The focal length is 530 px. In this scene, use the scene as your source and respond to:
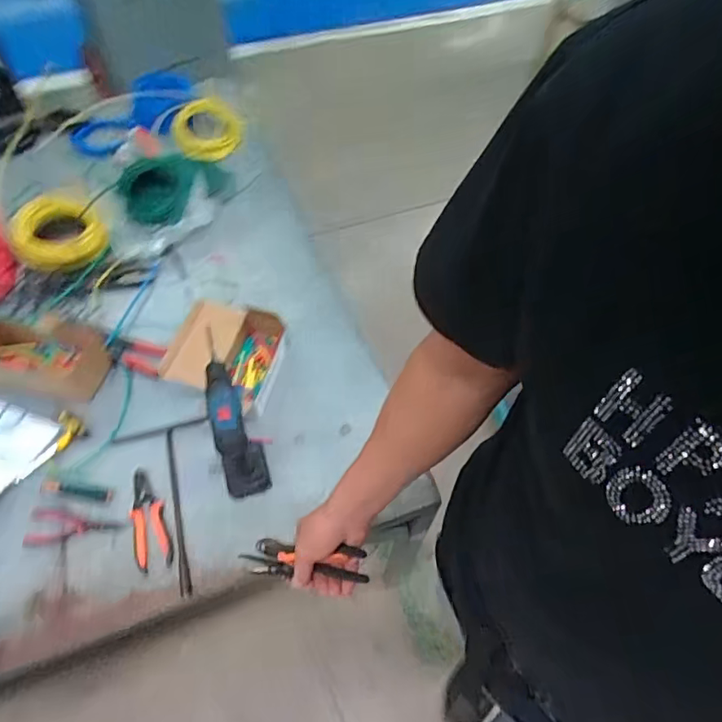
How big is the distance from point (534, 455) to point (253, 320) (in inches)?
29.00

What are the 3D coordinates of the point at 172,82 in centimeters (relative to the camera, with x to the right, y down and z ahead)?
(-51.7, -76.2, 145.4)

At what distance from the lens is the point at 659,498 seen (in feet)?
0.761

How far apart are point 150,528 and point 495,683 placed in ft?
1.893

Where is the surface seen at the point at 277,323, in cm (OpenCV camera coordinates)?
(-16.2, -7.4, 103.1)

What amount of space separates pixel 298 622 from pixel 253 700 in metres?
0.187

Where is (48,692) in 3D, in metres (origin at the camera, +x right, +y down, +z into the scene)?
(-0.674, 0.715, 1.145)

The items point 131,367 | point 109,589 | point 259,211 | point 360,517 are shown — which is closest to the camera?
point 360,517

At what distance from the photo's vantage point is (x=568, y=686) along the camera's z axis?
385 mm

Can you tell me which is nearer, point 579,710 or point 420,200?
point 579,710

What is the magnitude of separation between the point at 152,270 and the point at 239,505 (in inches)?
22.31

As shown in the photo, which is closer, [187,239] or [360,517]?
[360,517]

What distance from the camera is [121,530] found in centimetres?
84.7

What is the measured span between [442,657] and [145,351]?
38.46 inches

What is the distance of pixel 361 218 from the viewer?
224.2cm

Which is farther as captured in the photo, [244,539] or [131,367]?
[131,367]

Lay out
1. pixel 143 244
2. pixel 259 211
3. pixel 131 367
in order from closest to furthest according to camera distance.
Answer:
pixel 131 367, pixel 143 244, pixel 259 211

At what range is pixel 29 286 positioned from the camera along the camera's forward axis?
3.564ft

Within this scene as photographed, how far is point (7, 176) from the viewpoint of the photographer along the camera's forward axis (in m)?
1.364

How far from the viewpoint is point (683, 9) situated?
0.223m

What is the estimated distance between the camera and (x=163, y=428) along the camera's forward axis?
95.6 centimetres

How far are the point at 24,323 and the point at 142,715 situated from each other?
2.887 ft

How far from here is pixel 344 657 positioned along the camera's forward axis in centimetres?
130.1
